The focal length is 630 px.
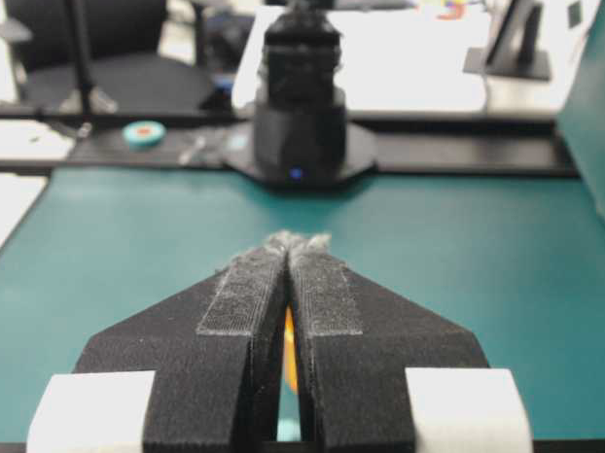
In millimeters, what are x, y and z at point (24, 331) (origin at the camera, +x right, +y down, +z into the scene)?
(-240, 90, 543)

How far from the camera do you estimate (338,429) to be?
7.5 centimetres

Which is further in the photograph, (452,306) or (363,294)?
(452,306)

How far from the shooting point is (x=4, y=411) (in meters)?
0.465

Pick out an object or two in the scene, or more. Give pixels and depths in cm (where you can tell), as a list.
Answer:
- arm bases (301, 107): 72.3 cm
- cup (289, 351)

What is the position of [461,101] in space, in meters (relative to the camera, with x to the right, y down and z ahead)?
(0.247, -0.194, 0.985)

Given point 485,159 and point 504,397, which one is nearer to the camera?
point 504,397

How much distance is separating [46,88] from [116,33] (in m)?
0.304

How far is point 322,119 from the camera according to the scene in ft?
2.408

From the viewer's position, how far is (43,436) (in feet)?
0.252

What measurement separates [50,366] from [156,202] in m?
0.277

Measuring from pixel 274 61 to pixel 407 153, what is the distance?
24.7 cm

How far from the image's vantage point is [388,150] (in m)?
0.861

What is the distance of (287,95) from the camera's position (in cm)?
71.8

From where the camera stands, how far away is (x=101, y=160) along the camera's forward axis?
0.819 m

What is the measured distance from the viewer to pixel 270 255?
138 mm

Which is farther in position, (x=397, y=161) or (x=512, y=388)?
(x=397, y=161)

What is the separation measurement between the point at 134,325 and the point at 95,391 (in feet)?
0.062
